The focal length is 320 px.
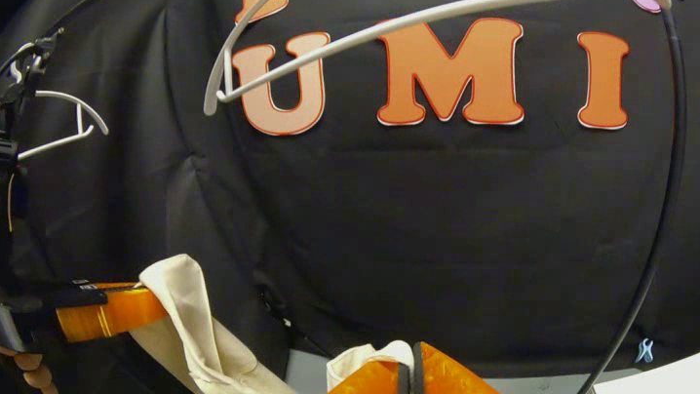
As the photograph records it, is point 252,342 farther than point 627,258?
Yes

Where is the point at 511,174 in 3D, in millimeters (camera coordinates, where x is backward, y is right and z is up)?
(-695, 396, 68)

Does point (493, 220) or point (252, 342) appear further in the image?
point (252, 342)

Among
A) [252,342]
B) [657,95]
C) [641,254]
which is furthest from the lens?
[252,342]

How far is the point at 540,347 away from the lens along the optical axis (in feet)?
2.77

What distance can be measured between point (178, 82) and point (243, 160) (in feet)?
1.23

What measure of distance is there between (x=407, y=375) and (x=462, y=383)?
2.2 cm

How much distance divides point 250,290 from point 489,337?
34.62 inches

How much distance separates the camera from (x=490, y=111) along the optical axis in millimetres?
663

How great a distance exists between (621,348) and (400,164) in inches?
49.91

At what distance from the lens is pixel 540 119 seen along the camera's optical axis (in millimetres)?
632

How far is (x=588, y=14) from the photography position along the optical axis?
1.637ft

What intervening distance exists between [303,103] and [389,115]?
0.780 ft

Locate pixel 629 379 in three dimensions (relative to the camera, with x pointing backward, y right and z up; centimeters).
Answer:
(-36.5, 60.8, -48.4)

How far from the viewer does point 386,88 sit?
0.72 meters

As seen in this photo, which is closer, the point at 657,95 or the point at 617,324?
the point at 657,95

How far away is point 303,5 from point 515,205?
2.820ft

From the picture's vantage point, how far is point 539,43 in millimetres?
576

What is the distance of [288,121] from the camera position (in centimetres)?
83.1

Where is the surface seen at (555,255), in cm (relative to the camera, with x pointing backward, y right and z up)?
(-71.9, 56.7, -18.5)

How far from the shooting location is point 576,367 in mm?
833

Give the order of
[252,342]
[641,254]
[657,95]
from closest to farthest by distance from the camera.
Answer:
[657,95]
[641,254]
[252,342]

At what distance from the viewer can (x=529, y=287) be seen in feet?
2.54
